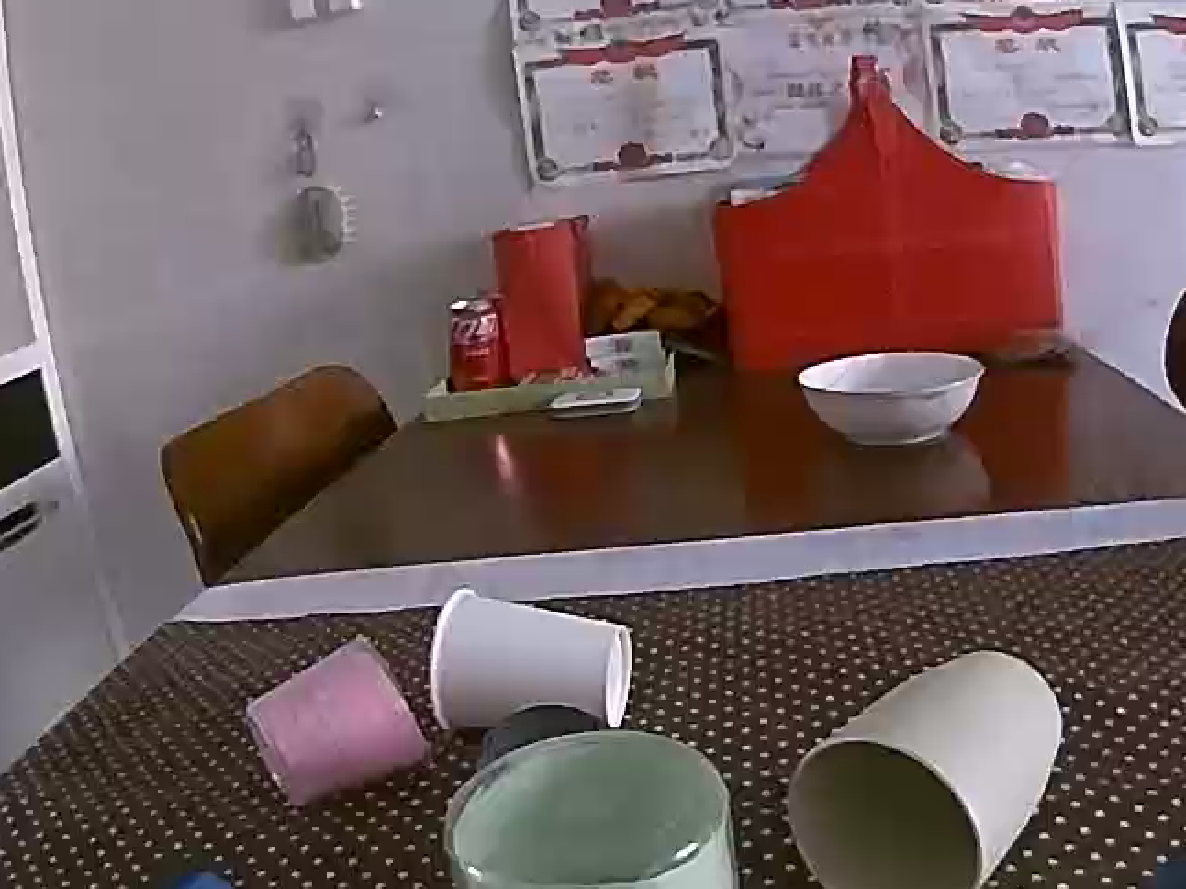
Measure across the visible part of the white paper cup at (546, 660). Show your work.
Real size ≈ 10.0 cm
Edge pixels: (430, 660), (632, 660)
Apparent size = 632 − 430 = 202 px
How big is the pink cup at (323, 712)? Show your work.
Real size ≈ 6.3 cm
Edge pixels: (299, 672), (367, 784)
Apparent size = √((367 − 299)² + (784 − 672)²) = 131 px
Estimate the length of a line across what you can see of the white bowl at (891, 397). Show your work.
Real size ≈ 15.2 cm
Edge pixels: (805, 400), (973, 400)
Apparent size = 973 − 805 = 168 px
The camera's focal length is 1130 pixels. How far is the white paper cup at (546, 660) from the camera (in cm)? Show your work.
Distance = focal length × real size / apparent size = 1130 × 10.0 / 202 = 55.9 cm
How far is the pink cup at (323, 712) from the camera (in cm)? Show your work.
Distance = focal length × real size / apparent size = 1130 × 6.3 / 131 = 54.3 cm
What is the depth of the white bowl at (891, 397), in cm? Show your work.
Distance = focal length × real size / apparent size = 1130 × 15.2 / 168 = 102.2 cm
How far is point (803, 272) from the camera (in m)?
1.327
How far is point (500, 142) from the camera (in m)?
1.489
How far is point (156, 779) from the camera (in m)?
0.558
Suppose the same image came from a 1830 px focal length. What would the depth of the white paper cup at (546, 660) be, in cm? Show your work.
Distance = focal length × real size / apparent size = 1830 × 10.0 / 202 = 90.6 cm
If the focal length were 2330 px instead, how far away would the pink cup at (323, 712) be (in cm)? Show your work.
Distance = focal length × real size / apparent size = 2330 × 6.3 / 131 = 112.1 cm
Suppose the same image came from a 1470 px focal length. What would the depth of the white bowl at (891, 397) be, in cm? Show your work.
Distance = focal length × real size / apparent size = 1470 × 15.2 / 168 = 133.0 cm
